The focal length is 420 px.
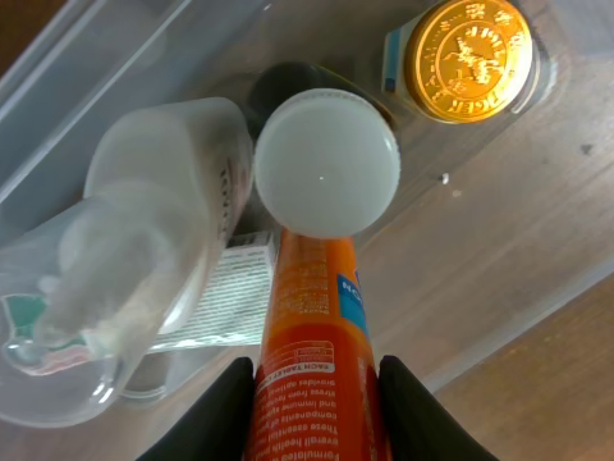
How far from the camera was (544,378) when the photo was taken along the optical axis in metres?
0.239

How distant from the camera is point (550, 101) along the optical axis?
0.613ft

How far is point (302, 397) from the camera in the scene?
2.88 inches

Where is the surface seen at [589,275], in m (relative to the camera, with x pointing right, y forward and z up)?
(0.152, 0.216, -0.025)

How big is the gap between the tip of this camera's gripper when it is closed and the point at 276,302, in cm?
2.0

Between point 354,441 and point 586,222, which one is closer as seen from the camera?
point 354,441

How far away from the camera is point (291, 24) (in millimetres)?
178

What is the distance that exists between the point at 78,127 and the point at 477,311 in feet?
0.727

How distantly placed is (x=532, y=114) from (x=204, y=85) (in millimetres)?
152

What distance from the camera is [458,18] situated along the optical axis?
12.7cm

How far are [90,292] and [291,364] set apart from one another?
0.128ft

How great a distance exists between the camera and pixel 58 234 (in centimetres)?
8.3

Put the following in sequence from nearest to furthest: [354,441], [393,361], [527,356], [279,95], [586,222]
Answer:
1. [354,441]
2. [393,361]
3. [279,95]
4. [586,222]
5. [527,356]

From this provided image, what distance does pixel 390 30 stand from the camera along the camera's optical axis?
0.178m

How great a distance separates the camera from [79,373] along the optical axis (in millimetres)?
73

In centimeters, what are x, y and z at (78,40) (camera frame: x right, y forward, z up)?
(-9.9, 18.2, 8.2)

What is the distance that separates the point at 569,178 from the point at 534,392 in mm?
130

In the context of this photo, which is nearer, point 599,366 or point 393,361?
point 393,361

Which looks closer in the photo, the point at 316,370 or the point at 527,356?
the point at 316,370

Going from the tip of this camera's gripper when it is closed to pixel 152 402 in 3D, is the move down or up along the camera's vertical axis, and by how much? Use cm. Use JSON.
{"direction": "down", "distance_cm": 6.8}

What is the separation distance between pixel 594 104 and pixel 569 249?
73 millimetres

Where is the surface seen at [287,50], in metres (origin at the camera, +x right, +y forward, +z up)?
(-0.009, 0.182, 0.078)

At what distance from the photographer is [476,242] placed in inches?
8.31

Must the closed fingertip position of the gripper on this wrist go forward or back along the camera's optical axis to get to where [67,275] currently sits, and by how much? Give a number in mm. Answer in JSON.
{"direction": "back", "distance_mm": 20}

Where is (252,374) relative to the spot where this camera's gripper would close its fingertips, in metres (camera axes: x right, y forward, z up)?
(-0.015, 0.002, 0.000)

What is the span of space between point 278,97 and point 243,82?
2.66 inches

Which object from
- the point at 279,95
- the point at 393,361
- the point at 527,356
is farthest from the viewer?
the point at 527,356
